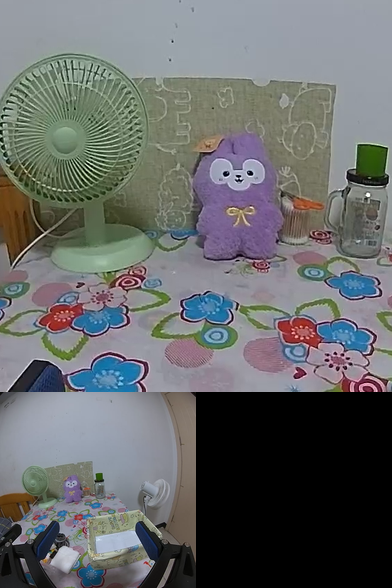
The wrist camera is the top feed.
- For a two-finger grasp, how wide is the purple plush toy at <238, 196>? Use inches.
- around 5.3 inches
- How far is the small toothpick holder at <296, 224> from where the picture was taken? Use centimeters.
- around 74.4 centimeters
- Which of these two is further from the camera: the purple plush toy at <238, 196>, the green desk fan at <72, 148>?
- the purple plush toy
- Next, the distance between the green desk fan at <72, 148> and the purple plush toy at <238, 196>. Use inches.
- around 10.8 inches
